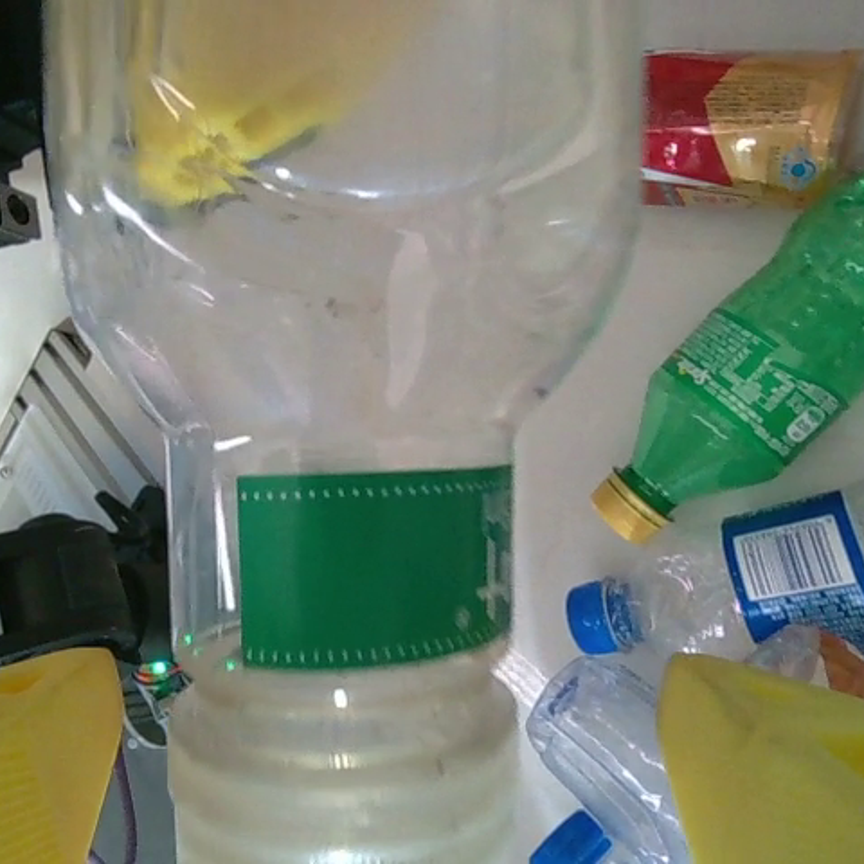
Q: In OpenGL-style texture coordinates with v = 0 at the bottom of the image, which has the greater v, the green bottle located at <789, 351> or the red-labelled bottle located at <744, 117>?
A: The red-labelled bottle
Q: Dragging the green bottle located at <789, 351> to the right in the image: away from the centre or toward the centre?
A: Away from the centre
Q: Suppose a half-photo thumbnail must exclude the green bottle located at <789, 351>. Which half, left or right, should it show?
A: Left
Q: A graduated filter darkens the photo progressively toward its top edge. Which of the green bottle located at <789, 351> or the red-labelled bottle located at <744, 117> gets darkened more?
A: The red-labelled bottle
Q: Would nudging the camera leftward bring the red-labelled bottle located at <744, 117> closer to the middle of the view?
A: No
